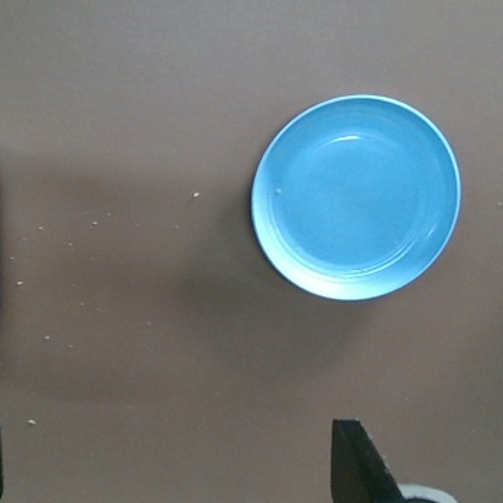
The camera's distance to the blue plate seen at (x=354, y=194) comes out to 546 millimeters.
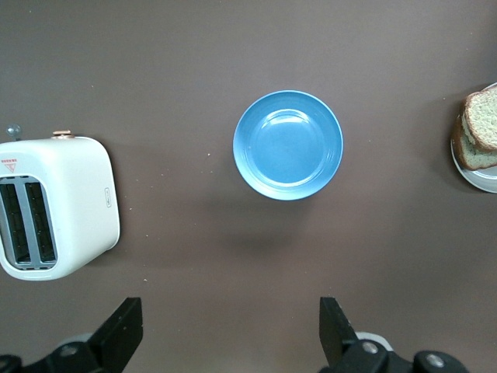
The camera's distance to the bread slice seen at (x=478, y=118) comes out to 477 millimeters.
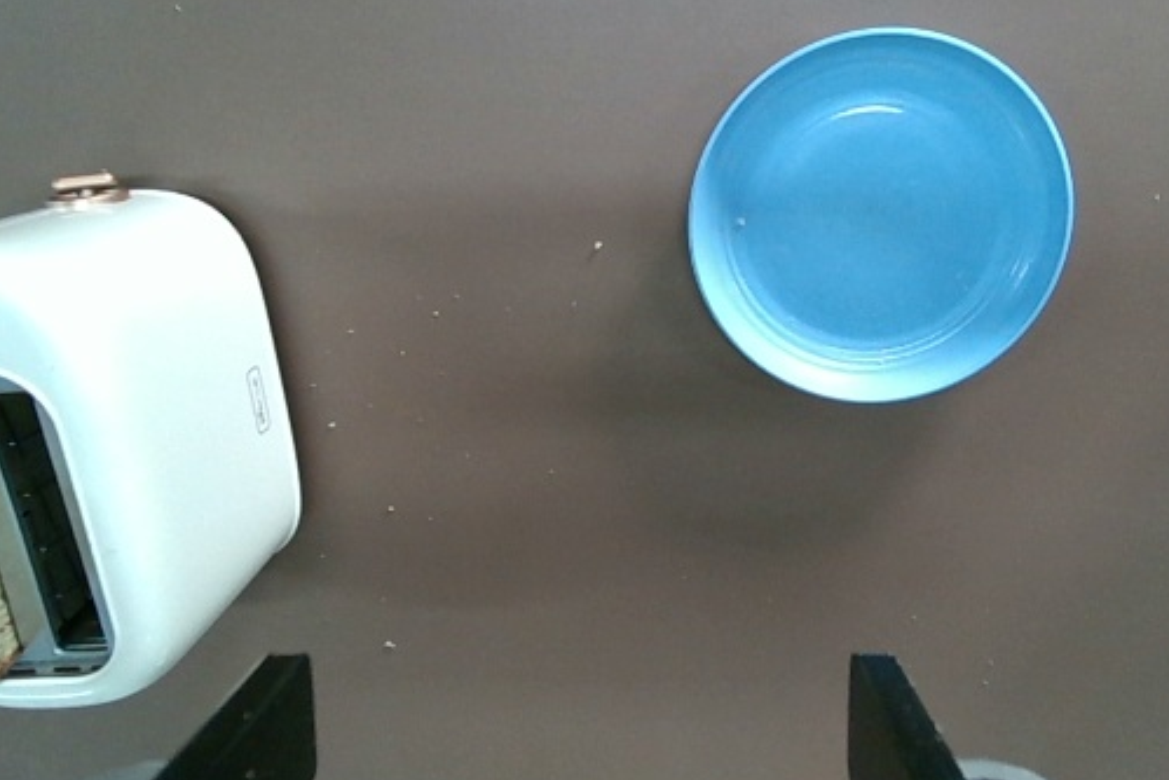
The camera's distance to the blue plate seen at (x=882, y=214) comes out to 490 millimeters.
